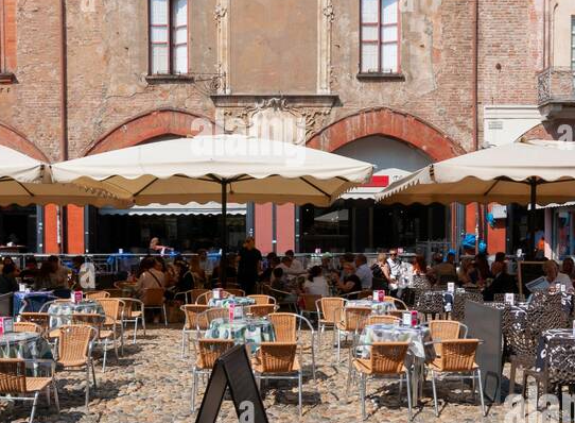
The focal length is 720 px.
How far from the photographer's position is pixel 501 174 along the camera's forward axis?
952cm

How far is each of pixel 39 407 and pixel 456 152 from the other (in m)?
15.1

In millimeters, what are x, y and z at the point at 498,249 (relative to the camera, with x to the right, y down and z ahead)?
(5882, 1037, 20636)

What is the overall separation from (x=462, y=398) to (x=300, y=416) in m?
1.94

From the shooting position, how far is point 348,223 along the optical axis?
21797mm

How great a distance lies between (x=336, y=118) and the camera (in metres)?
20.3

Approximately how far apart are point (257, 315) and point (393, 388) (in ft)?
8.36

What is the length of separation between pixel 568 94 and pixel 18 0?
51.1 ft

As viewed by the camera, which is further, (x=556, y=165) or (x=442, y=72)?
(x=442, y=72)

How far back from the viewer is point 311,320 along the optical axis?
12.7 m

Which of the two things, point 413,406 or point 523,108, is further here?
point 523,108

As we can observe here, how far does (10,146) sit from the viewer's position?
65.1 ft

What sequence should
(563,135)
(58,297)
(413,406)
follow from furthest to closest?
1. (563,135)
2. (58,297)
3. (413,406)

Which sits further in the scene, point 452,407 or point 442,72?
point 442,72

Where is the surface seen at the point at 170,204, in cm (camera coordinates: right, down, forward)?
(-321, -20, 1948)

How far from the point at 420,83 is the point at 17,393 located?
1618cm

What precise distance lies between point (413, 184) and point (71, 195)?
23.2 ft

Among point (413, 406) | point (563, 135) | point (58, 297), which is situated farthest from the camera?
point (563, 135)

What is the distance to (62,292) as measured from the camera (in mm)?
11597

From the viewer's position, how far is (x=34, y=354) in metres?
7.49

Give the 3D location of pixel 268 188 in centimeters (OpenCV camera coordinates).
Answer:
(-36, -44, 1357)

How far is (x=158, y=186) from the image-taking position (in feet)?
41.8

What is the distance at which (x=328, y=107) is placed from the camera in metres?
20.3
